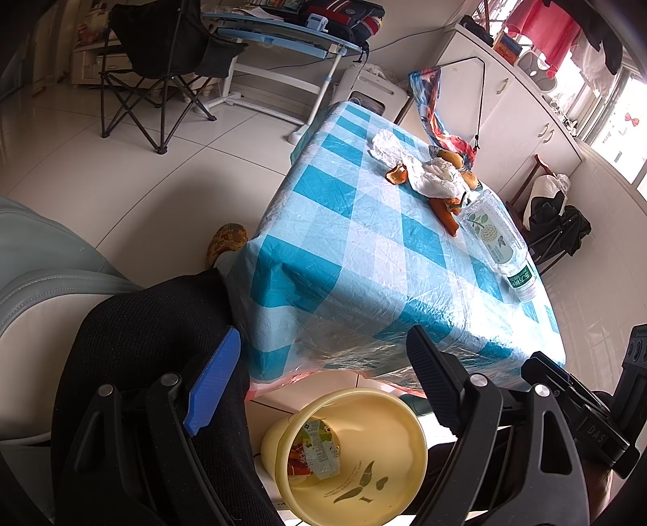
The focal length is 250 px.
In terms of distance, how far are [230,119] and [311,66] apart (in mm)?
587

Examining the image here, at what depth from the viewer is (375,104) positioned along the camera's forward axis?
3.686 ft

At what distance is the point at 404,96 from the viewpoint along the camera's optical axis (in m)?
1.041

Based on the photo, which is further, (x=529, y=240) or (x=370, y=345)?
(x=529, y=240)

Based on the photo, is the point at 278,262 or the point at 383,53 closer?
the point at 278,262

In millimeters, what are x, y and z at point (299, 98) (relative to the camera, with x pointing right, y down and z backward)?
(-140, -1032, -1313)

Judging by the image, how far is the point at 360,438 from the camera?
0.385 metres

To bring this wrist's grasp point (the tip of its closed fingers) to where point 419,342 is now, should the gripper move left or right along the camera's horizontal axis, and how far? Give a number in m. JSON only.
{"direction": "right", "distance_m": 0.043}

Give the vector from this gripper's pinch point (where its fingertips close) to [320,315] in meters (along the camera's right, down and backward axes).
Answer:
(-0.001, 0.007, -0.063)

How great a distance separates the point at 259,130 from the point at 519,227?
1546 millimetres

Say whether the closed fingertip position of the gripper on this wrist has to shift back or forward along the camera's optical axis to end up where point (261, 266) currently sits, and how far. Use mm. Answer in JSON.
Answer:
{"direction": "forward", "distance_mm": 35}

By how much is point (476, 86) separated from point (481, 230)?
4.030 feet

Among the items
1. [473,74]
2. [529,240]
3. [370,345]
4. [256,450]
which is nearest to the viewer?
[370,345]

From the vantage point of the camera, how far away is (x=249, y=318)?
19.5 centimetres

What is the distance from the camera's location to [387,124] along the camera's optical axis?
1.575 feet

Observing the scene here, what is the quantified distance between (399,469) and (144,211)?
35.13 inches

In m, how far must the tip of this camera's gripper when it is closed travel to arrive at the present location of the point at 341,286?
0.045

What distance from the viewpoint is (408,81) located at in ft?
3.318

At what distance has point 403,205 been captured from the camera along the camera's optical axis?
0.271m

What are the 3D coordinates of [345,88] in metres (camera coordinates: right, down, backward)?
(0.124, -0.912, -1.073)

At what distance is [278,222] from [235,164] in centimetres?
86.9

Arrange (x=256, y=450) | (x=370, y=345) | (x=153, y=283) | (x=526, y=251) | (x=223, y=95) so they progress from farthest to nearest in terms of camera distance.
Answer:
(x=223, y=95), (x=153, y=283), (x=256, y=450), (x=526, y=251), (x=370, y=345)

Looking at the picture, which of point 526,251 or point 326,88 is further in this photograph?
point 326,88

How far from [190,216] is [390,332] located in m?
0.690

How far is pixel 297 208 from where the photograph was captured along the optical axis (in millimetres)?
192

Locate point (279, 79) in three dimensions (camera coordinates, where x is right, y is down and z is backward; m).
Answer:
(-0.241, -1.037, -1.113)

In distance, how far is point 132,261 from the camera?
517mm
